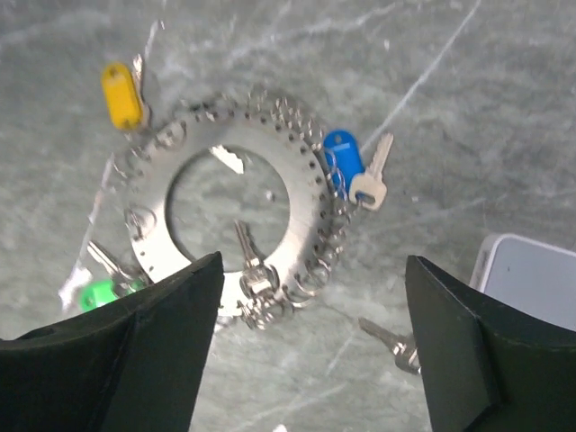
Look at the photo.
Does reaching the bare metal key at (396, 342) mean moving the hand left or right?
Right.
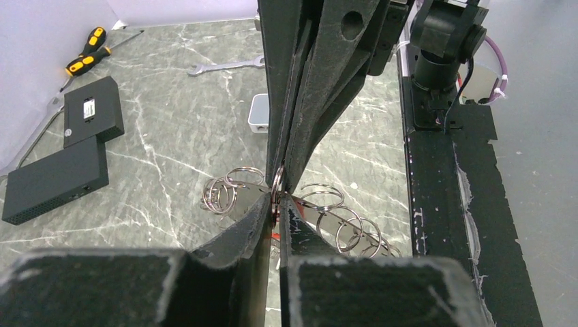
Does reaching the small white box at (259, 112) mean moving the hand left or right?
Left.
